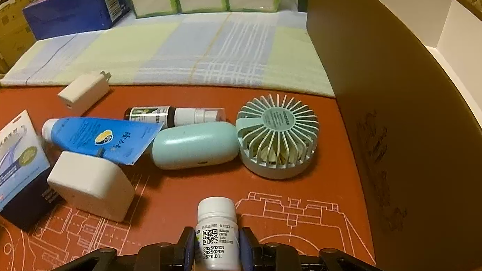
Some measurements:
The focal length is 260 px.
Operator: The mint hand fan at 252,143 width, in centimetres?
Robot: 5.8 centimetres
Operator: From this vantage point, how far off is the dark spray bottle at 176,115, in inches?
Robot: 8.5 inches
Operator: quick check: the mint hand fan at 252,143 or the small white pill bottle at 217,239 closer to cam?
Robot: the small white pill bottle
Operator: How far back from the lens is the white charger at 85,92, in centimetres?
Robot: 25.3 centimetres
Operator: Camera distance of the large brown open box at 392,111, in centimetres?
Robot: 12.7 centimetres
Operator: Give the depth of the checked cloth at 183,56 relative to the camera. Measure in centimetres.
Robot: 29.4 centimetres
